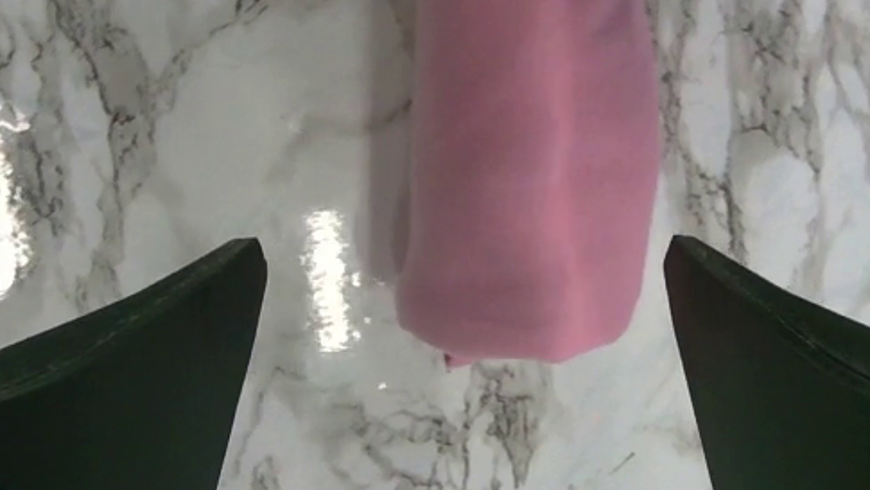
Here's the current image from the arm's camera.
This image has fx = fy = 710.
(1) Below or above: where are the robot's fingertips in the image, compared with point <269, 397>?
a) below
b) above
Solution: b
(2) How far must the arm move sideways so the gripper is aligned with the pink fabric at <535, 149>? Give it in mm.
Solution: 18 millimetres right
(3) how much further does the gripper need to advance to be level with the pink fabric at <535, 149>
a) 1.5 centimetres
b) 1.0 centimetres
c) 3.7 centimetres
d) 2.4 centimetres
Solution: c
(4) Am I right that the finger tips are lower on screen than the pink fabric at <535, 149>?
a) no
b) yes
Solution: b
